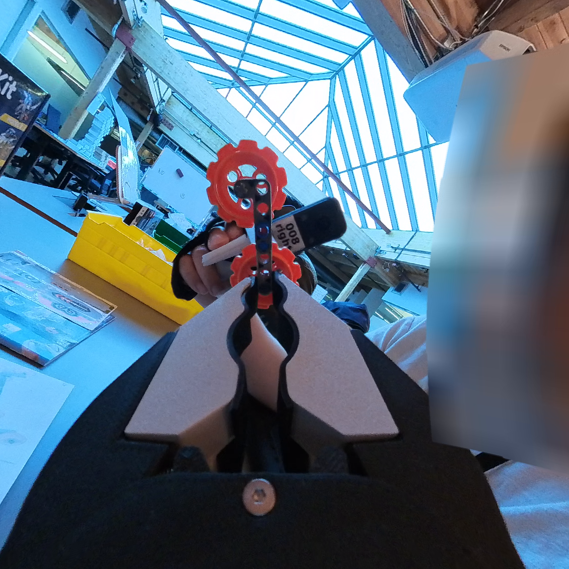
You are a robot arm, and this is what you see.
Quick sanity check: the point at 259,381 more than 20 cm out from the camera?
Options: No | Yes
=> Yes
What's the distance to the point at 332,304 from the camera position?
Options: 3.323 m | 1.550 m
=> 1.550 m
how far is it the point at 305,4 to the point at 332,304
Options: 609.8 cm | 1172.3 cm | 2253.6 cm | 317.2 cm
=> 609.8 cm
